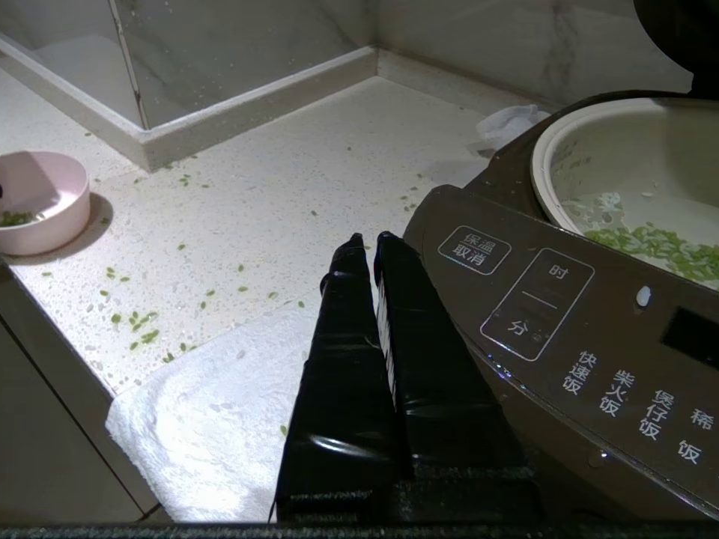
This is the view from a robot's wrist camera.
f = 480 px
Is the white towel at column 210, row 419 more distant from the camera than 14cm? Yes
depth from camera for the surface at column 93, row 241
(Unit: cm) Close to 41.3cm.
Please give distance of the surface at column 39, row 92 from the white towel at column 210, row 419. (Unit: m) My estimate is 0.563m.
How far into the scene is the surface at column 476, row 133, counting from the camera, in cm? I'd estimate 53.1cm.
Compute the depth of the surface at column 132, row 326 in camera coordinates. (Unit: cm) It's 34.9cm away.
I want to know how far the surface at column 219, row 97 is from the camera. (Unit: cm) I'd say 55.7cm.
